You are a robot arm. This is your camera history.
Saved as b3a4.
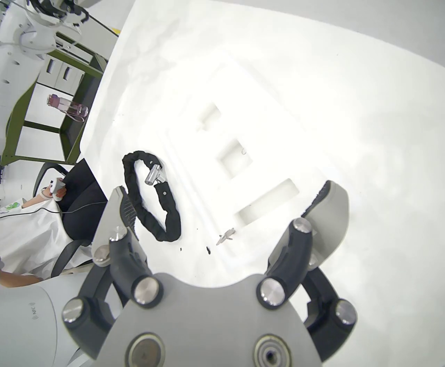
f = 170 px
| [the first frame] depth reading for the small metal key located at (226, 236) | 30.6 centimetres |
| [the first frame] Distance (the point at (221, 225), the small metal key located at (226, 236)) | 2.2 centimetres |
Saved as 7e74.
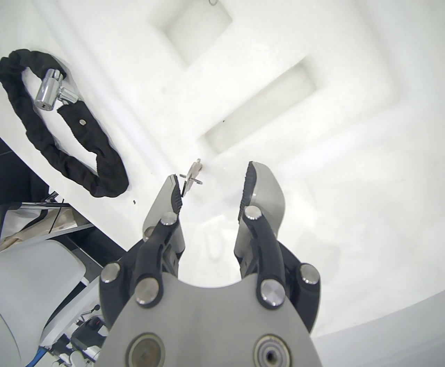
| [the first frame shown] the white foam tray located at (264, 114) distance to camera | 23.8 centimetres |
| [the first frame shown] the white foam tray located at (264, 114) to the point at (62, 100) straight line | 136.1 centimetres |
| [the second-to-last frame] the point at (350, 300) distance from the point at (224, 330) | 25.7 centimetres |
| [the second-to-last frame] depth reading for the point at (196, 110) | 30.3 centimetres |
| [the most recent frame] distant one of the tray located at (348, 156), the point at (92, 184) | the point at (92, 184) |
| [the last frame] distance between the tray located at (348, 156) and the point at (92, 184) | 31.0 centimetres |
